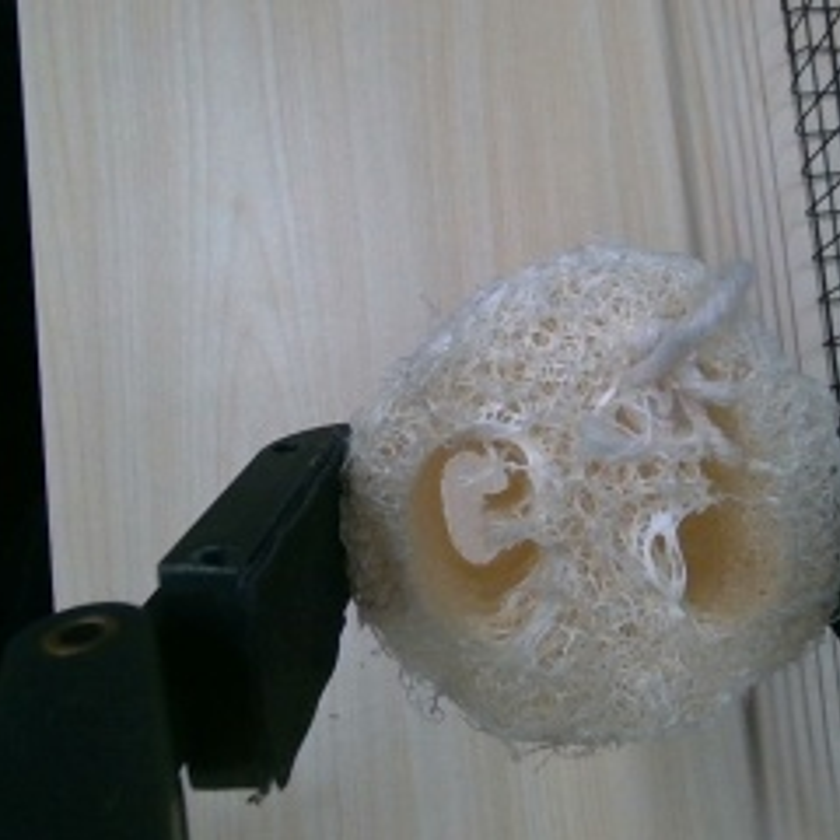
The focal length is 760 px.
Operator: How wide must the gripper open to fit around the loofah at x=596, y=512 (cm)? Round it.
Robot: 5
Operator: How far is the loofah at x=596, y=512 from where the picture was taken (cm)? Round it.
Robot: 7
